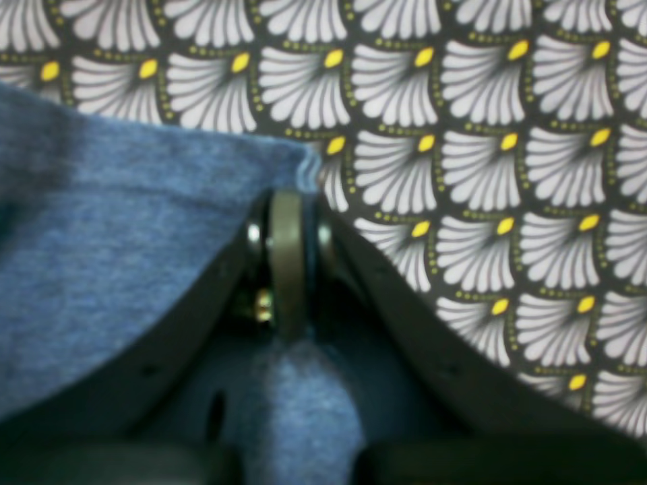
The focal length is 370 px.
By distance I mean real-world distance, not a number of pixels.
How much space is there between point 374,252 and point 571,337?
8.4 cm

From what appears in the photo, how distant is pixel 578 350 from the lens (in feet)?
0.417

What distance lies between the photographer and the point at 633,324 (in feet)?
0.420

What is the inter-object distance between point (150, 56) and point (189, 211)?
1.82 inches

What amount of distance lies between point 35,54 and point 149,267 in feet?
0.227

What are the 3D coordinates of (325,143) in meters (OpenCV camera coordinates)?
(0.001, -0.030, 0.112)

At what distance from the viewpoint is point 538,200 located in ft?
0.395

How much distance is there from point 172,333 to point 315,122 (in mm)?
74

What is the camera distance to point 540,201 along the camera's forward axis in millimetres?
120

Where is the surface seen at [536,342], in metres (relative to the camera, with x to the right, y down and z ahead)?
(0.070, 0.033, 0.125)

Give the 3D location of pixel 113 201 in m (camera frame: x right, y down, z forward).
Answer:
(-0.060, -0.012, 0.102)

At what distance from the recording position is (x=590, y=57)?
4.60 inches

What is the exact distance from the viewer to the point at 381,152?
0.373 ft

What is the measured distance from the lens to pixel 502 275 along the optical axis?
0.400ft

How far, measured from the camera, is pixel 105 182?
0.336 feet

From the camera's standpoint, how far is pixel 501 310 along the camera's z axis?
12.3cm

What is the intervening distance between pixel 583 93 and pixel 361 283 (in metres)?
0.098

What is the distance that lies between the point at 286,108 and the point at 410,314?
71 millimetres
